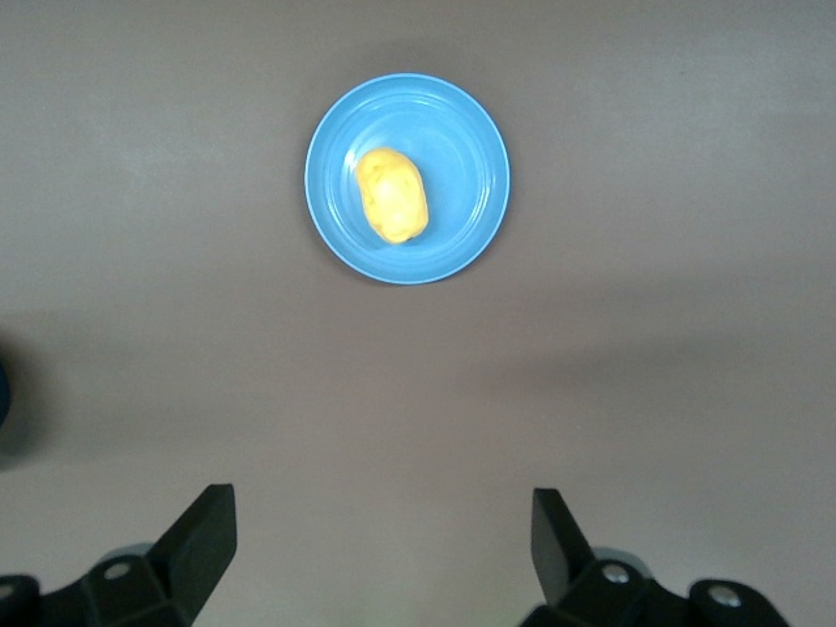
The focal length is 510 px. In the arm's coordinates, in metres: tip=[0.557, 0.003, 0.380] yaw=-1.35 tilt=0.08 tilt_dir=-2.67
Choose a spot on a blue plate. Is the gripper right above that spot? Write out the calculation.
Blue plate: at (416, 114)
Going straight down, the gripper lands at: (400, 302)
Gap right in the picture ≈ 0.019 m
Gap up in the picture ≈ 0.188 m
Picture right, in the arm's axes = (cos(yaw), sin(yaw)) = (cos(-1.35), sin(-1.35)) = (0.219, -0.976)
Picture up, in the arm's axes = (-sin(yaw), cos(yaw)) = (0.976, 0.219)
Move = gap right × picture right + gap up × picture up = 0.019 × (0.219, -0.976) + 0.188 × (0.976, 0.219) = (0.188, 0.023) m
Goal = tip + move = (0.557, 0.003) + (0.188, 0.023) = (0.745, 0.026) m
Distance to move = √(0.188² + 0.023²) = 0.189 m
Lined up (within 0.02 m)? 0.189 ≥ 0.02, so no
